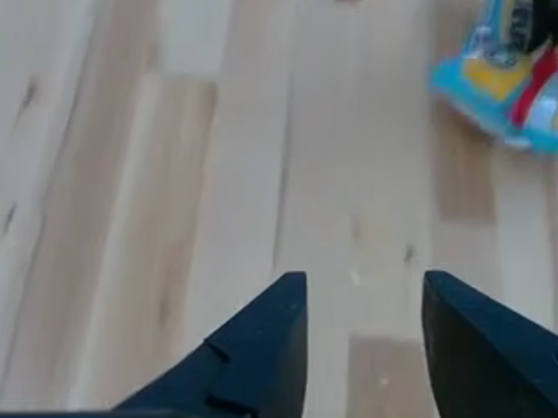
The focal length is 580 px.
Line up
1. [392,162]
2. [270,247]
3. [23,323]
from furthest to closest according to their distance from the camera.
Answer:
[392,162]
[270,247]
[23,323]

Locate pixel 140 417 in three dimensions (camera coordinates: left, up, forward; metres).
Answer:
(0.008, -0.013, 0.036)

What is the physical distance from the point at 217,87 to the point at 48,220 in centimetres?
12.4

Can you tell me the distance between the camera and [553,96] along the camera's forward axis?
340 mm

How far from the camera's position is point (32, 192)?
31.2 centimetres

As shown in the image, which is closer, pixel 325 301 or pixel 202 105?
pixel 325 301

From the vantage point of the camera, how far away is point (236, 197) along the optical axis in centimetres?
32.7

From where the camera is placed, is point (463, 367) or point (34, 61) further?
point (34, 61)

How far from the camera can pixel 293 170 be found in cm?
33.8

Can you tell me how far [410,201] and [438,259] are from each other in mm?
39

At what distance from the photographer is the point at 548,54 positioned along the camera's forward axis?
347mm

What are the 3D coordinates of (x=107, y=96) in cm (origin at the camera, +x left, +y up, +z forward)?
(10.0, 6.6, 34.1)

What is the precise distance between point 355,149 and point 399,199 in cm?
4.1

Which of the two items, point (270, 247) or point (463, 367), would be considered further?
point (270, 247)

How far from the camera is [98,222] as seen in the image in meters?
0.31

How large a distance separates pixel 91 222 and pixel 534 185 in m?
0.27

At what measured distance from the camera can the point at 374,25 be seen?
1.283 ft

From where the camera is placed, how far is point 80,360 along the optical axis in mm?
283

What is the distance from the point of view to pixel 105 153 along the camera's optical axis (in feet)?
1.07

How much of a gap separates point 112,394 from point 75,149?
13.4 cm

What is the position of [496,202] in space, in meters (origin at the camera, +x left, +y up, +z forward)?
(-0.136, 0.004, 0.350)

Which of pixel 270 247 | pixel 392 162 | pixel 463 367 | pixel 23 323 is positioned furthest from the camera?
pixel 392 162

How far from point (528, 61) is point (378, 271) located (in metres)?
0.16
